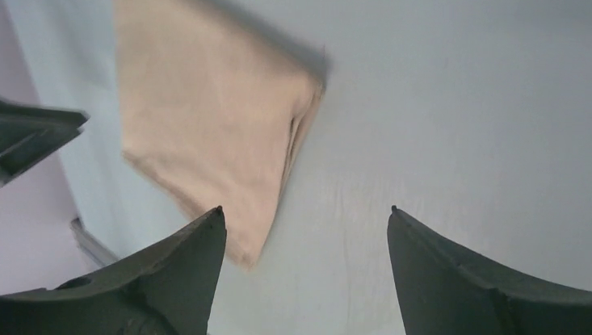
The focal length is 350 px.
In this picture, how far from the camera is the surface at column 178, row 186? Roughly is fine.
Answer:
about 43 centimeters
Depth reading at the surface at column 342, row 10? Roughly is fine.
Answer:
about 22 centimeters
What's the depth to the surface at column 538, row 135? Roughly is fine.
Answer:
about 17 centimeters
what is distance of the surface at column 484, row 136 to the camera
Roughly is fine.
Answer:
about 19 centimeters
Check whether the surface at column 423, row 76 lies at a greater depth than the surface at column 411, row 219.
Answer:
yes
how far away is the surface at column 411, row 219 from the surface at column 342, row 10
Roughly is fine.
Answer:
about 15 centimeters
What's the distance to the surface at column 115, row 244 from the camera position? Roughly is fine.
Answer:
about 69 centimeters
